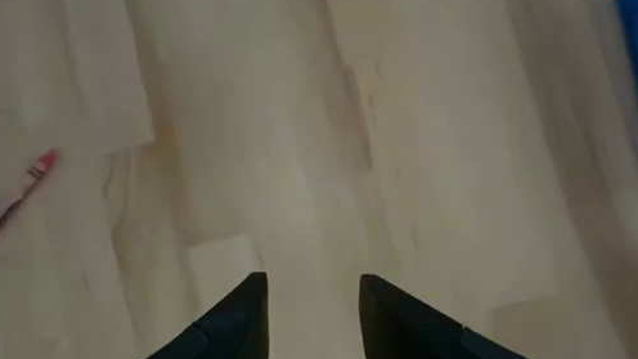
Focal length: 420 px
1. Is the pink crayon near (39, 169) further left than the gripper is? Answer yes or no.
Yes
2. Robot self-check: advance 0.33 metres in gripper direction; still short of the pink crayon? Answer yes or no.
No
